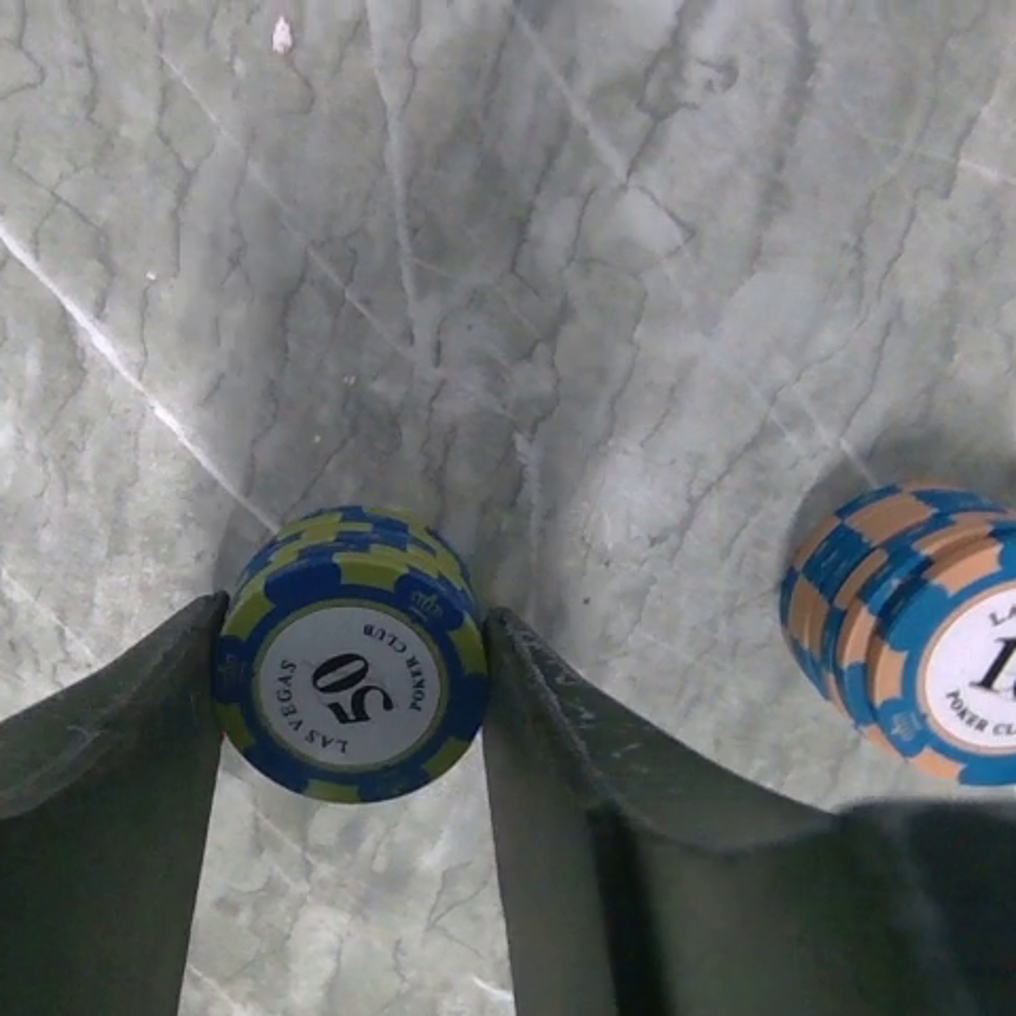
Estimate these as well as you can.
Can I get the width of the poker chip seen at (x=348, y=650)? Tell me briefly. Maybe 3.7cm.
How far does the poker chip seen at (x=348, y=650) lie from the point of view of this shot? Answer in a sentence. I'd estimate 12.7cm.
